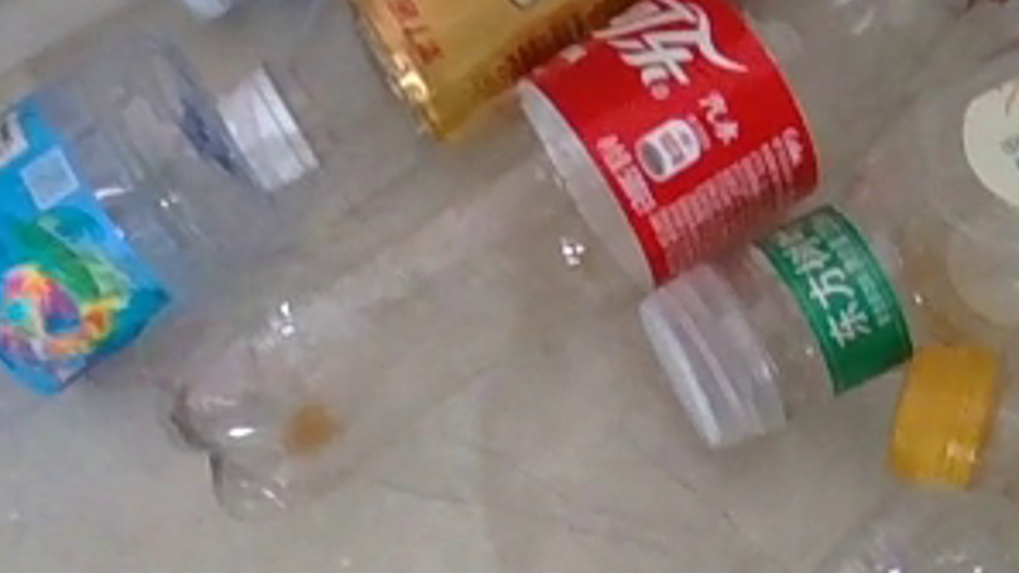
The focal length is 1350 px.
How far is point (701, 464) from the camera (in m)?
0.331
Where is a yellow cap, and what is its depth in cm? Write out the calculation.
Pixel: (952, 386)
Edges: (931, 482), (961, 348)
Size in pixels = sqrt((961 - 931)^2 + (482 - 348)^2) = 137 px
True size: about 2.9 cm
Distance from the camera = focal length * true size / size in pixels = 1350 * 2.9 / 137 = 28.6 cm
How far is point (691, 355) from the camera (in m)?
0.294
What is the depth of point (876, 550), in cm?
31.0
